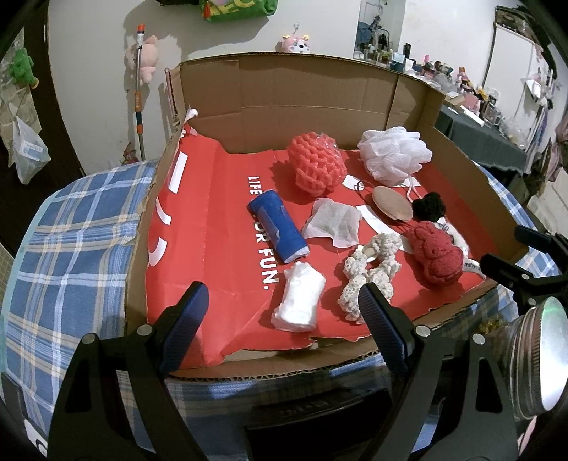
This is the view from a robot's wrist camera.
- I need the depth offset of the cardboard box near column 248, row 92 relative to the point at column 277, row 311, please. Answer in cm. Reply in plain English.
- About 9.1 centimeters further away.
- Depth reading at the full white lettering near column 260, row 227 in cm? Reply in plain English.
- About 20.3 centimeters.
- How far away from the viewer does the point at column 301, row 300 sit in cm? Reply in plain English.
- It's roughly 13.8 centimeters from the lens.
- Which of these two is further from the camera: the point at column 427, row 245, the point at column 97, row 211? Reply in plain English.
- The point at column 97, row 211 is farther.
- What's the spatial distance between the cardboard box near column 248, row 92 and the full white lettering near column 260, row 227 in cm? Reply in plain English.
- 16.2 centimeters or so.
